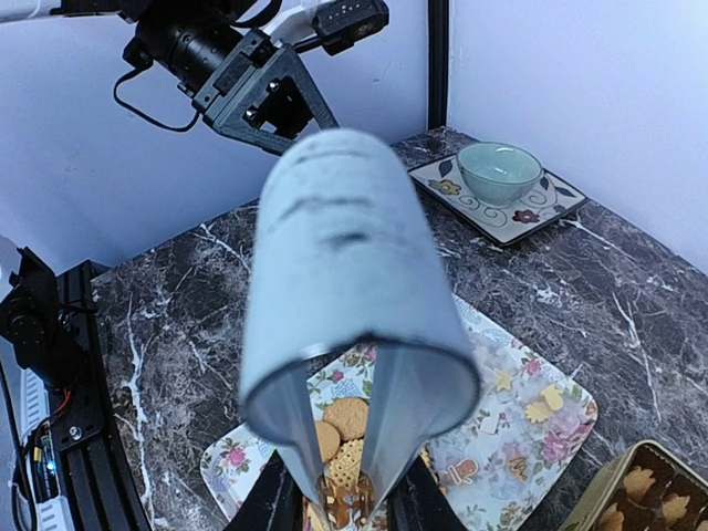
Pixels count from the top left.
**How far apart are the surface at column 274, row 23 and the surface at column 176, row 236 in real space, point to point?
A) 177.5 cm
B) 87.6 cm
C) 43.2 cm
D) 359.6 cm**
C

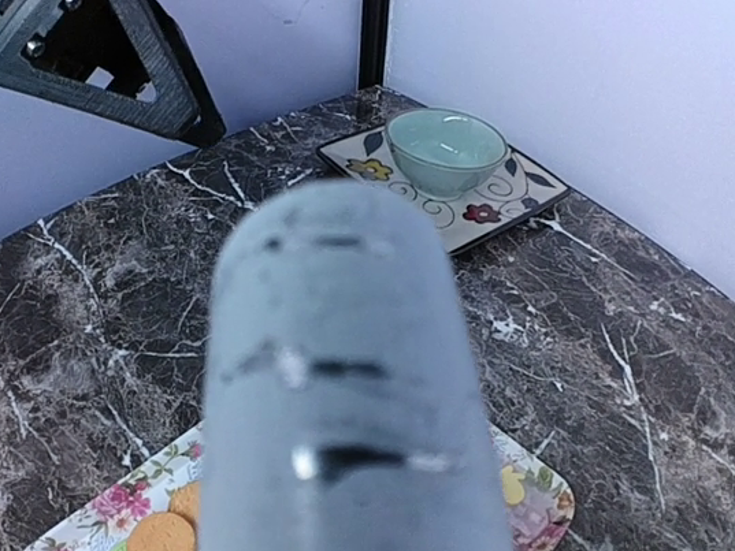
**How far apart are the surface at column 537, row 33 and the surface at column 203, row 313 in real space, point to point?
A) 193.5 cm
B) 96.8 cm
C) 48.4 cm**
C

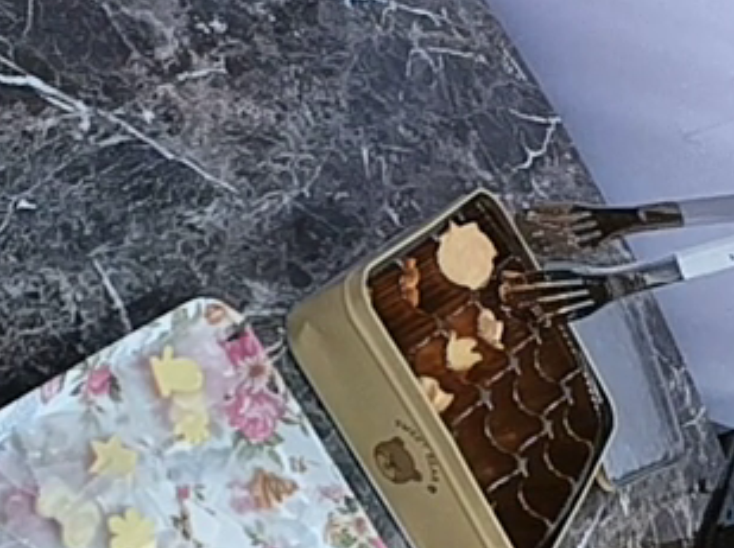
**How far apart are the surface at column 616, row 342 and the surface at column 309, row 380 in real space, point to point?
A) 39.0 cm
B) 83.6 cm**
A

